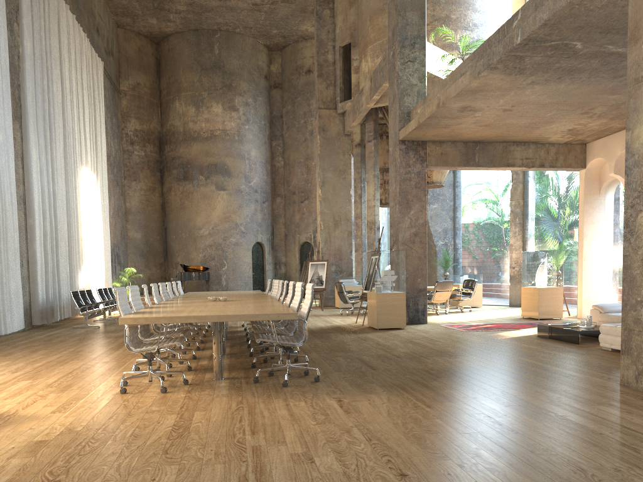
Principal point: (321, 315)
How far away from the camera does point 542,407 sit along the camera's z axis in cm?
450

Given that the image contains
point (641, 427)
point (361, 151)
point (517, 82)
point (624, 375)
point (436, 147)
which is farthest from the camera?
point (361, 151)

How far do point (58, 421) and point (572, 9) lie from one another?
6.39 meters

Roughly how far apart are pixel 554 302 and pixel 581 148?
341 centimetres

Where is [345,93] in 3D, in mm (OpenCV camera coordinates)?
(847, -7769, 19323)

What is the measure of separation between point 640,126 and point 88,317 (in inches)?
446

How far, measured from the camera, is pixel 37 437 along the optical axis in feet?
12.8

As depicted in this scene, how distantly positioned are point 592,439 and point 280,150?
24.5m

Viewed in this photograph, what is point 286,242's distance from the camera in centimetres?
2651

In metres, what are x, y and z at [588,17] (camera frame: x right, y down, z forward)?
(2.90, -3.25, 6.01)

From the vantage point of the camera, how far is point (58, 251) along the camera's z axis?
13.8m

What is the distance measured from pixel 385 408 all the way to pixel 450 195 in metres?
15.1

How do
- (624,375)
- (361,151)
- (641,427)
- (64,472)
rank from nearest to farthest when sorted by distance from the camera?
1. (64,472)
2. (641,427)
3. (624,375)
4. (361,151)

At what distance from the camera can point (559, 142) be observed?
468 inches

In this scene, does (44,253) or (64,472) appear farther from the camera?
(44,253)

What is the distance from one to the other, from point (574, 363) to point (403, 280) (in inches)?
2003

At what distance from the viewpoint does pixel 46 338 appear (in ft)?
33.9

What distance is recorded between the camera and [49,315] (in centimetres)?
1301

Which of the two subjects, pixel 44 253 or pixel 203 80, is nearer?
pixel 44 253

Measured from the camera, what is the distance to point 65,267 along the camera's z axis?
47.2 feet

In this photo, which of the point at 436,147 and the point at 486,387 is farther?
the point at 436,147

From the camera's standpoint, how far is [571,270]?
3382 cm

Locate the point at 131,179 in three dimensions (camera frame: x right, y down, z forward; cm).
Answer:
(-818, -585, 2376)
